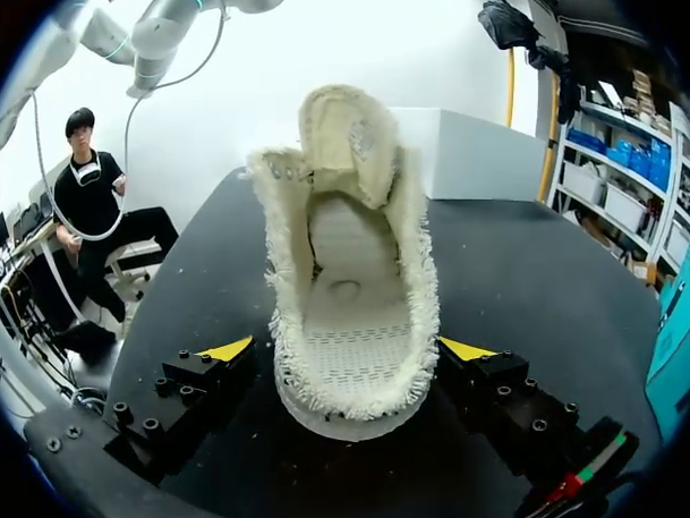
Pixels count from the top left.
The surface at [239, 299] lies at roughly 16.2 cm from the camera.
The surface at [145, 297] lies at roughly 15.7 cm from the camera.
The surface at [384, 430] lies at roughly 8.0 cm from the camera.
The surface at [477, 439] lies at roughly 7.8 cm from the camera.
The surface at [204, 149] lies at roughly 121.3 cm from the camera.
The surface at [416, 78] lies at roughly 120.8 cm from the camera.
